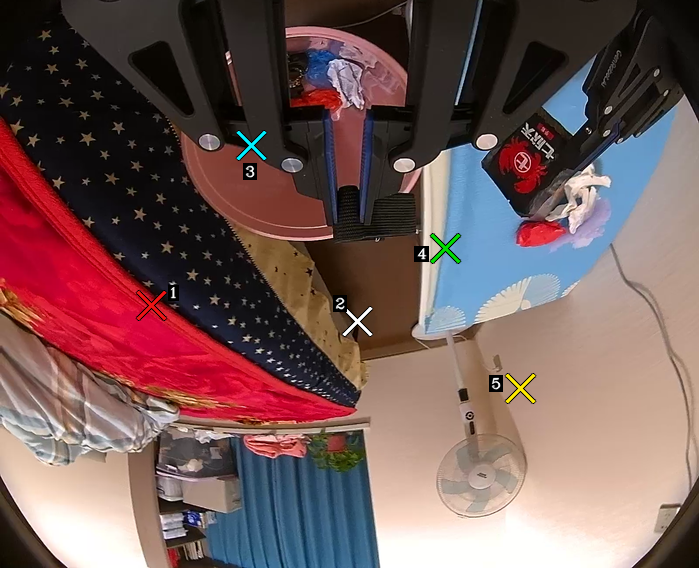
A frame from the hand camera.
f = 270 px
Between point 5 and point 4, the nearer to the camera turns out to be point 4.
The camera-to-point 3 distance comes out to seven centimetres.
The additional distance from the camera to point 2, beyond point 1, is one hundred eighteen centimetres.
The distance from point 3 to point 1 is twenty centimetres.
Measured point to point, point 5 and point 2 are eighty-eight centimetres apart.
